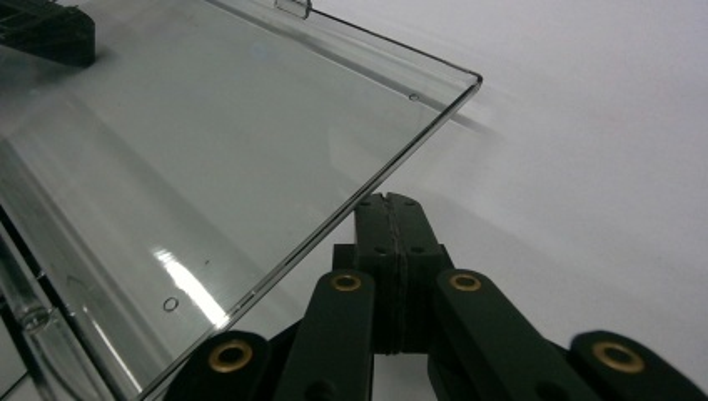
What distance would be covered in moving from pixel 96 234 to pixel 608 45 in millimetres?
201

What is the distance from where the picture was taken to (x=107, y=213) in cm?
13.9

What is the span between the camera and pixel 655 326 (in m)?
0.089

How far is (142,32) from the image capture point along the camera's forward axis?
19.4cm

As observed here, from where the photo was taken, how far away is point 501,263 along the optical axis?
0.103m

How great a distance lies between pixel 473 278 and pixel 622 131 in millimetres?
84

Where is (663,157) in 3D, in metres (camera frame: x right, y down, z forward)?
(0.093, -0.013, 0.107)

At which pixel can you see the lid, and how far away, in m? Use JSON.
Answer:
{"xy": [209, 142], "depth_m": 0.146}

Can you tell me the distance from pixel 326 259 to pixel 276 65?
0.310 feet

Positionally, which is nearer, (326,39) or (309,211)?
(309,211)

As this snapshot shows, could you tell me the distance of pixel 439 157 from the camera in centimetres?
12.2

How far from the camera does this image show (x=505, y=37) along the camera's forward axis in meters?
0.141

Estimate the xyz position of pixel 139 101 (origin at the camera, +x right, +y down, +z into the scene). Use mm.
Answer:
(-99, -47, 168)

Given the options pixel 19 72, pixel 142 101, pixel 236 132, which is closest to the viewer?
pixel 236 132

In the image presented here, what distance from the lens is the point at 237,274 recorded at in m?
0.117

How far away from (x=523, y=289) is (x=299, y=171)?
0.081 meters

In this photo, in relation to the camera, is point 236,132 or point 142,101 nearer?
point 236,132

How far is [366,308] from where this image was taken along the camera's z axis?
0.062 metres
